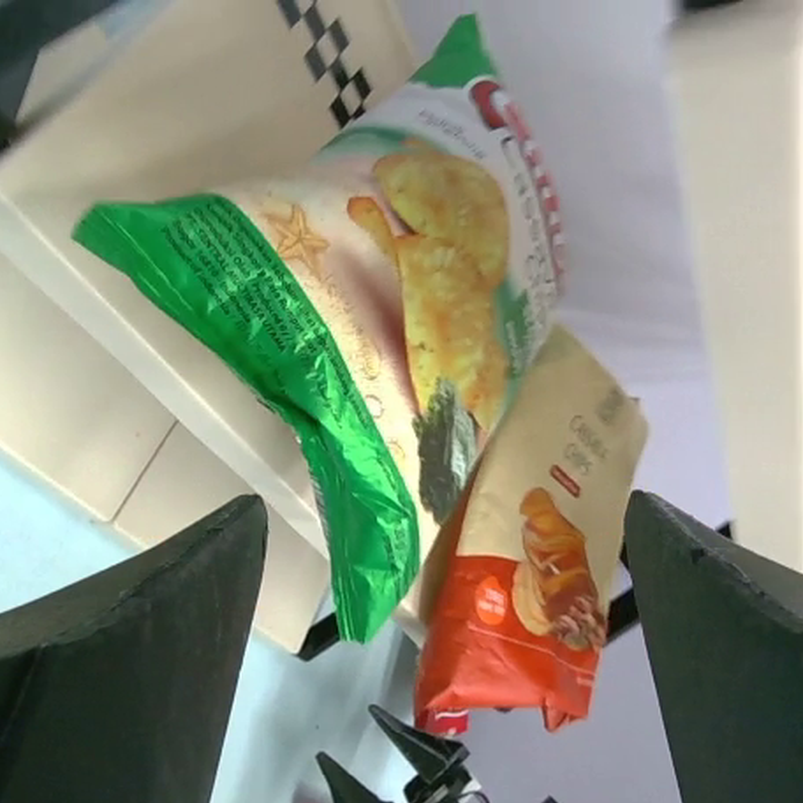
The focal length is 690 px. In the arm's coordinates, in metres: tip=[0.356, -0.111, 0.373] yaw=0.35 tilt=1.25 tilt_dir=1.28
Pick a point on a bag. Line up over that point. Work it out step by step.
Bag: at (520, 620)
Going straight down, the gripper lands at: (65, 483)
Offset right in the picture ≈ 0.252 m
Offset up in the picture ≈ -0.105 m
Picture right, in the arm's axes = (cos(yaw), sin(yaw)) = (cos(0.35), sin(0.35)) = (0.939, 0.343)
Picture up, in the arm's axes = (-sin(yaw), cos(yaw)) = (-0.343, 0.939)
Move = offset right * picture right + offset up * picture up = 0.252 * (0.939, 0.343) + (-0.105) * (-0.343, 0.939) = (0.273, -0.012) m
New position = tip + move = (0.356, -0.111) + (0.273, -0.012) = (0.629, -0.123) m
Length of the move = sqrt(0.273^2 + (-0.012)^2) = 0.273 m
Already lined up (within 0.02 m)? 0.273 >= 0.02, so no
